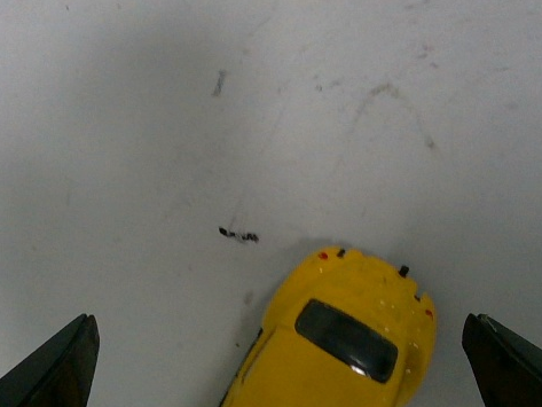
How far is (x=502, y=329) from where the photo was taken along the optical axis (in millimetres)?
94

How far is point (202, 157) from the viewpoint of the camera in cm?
16.4

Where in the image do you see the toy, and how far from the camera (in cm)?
(320, 389), 11.2 cm

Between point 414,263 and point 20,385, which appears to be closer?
point 20,385

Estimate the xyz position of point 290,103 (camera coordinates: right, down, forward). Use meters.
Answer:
(0.006, -0.033, 0.156)

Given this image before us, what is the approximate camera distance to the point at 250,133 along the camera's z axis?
0.159 metres

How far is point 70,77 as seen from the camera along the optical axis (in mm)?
181

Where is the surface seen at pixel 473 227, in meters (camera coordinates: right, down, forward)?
(0.060, 0.007, 0.139)

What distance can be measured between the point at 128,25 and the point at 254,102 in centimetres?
6.1

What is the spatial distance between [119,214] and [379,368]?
0.360 feet

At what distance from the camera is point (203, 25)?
6.50 inches

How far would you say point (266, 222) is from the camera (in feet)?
0.515

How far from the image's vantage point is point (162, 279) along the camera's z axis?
0.547 ft

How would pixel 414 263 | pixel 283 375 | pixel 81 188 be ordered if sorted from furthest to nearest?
pixel 81 188
pixel 414 263
pixel 283 375

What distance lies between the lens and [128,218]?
171 mm

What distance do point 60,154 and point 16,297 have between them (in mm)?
64

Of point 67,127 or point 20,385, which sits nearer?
point 20,385

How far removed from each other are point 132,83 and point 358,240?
0.335 ft
